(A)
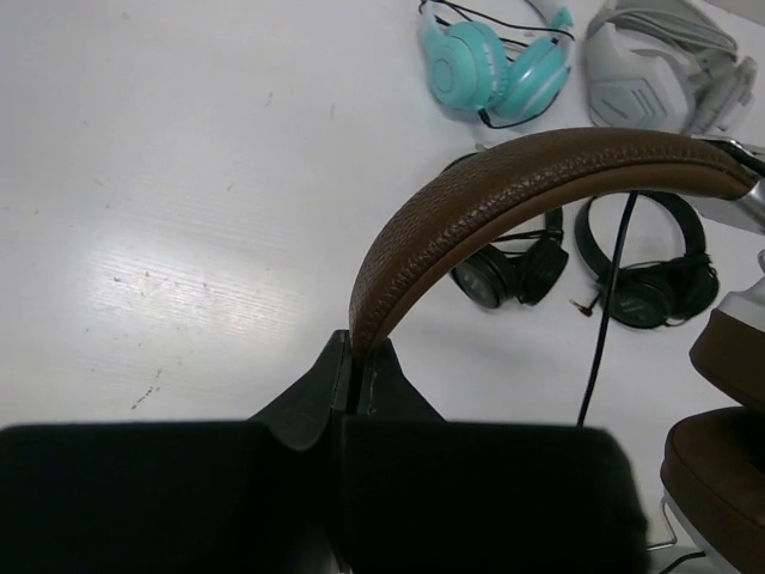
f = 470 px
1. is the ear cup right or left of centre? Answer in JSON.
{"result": "right"}
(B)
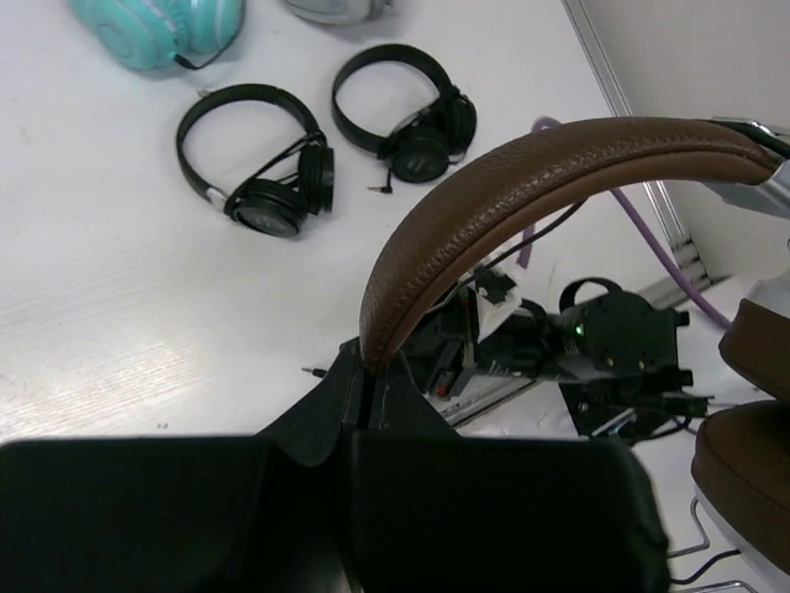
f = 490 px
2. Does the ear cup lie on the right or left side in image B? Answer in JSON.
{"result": "left"}
